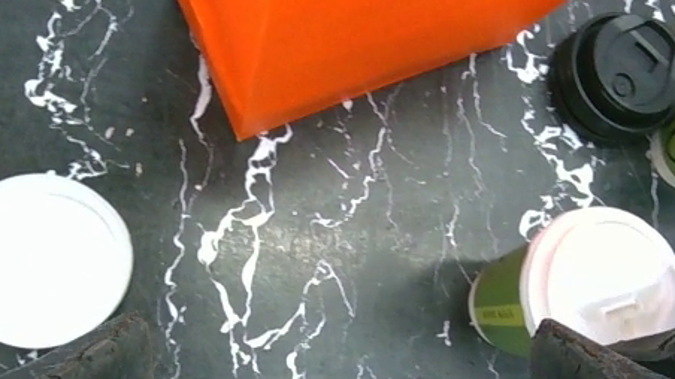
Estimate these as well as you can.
Would the black lid at (617, 70) have to move leftward in the image to sit directly above or below the round white plastic lid at (36, 257)?
Yes.
Cutting the photo along a vertical line between the black lid at (617, 70) and the round white plastic lid at (36, 257), which half, left or right, would the round white plastic lid at (36, 257) end up in?
Left.
